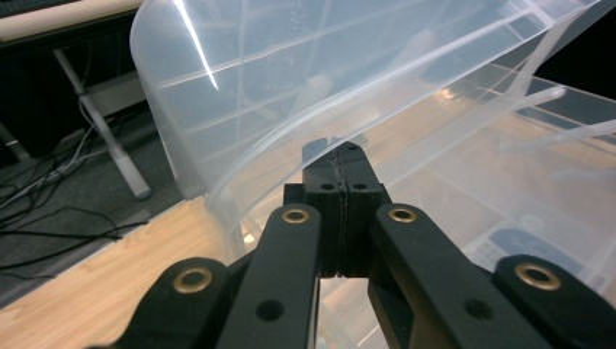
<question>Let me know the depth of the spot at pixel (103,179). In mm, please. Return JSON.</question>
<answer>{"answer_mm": 1545}</answer>
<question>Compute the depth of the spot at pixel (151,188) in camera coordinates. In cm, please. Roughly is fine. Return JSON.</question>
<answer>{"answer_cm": 148}</answer>
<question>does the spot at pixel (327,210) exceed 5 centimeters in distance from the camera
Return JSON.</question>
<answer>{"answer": true}</answer>
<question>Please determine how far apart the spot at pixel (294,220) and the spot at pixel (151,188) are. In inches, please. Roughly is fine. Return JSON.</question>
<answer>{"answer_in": 62}</answer>
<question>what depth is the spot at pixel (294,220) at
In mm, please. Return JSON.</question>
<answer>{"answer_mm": 78}</answer>
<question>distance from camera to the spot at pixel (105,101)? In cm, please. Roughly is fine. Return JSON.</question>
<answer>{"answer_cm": 152}</answer>
